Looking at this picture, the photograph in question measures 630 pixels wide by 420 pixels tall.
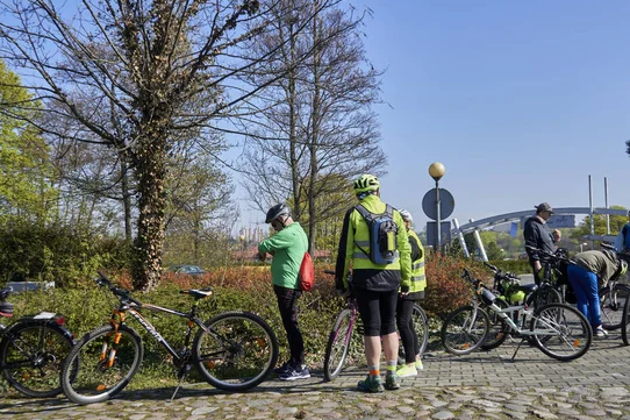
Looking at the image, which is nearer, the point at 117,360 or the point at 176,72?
the point at 117,360

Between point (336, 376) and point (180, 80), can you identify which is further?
point (180, 80)

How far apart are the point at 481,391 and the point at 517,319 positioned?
208cm

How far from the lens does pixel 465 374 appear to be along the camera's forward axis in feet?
20.6

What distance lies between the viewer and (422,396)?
531 cm

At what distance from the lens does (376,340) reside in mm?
5521

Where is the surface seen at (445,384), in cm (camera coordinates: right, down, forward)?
(120, 160, 576)

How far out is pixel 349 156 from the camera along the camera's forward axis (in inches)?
971

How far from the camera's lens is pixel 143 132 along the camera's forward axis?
946 cm

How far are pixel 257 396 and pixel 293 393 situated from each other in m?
0.32

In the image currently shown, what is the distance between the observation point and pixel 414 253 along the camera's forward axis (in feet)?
21.7

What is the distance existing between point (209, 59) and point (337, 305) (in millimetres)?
4467

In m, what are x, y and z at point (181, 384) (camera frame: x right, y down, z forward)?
(-1.28, 1.67, 6.02)

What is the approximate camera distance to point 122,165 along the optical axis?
36.9ft

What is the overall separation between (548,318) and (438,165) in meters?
7.88

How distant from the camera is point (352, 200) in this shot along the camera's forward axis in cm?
2688

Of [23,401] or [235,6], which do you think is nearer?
[23,401]

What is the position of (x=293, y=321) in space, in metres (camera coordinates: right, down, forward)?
(-0.21, 1.09, 6.13)

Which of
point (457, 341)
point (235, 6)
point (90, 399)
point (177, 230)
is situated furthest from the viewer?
point (177, 230)

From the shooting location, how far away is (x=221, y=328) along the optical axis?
19.6ft

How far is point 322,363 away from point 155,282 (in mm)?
4368

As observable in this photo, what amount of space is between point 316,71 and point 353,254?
724 centimetres

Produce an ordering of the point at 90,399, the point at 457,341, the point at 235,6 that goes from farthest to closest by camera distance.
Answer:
the point at 235,6 > the point at 457,341 > the point at 90,399
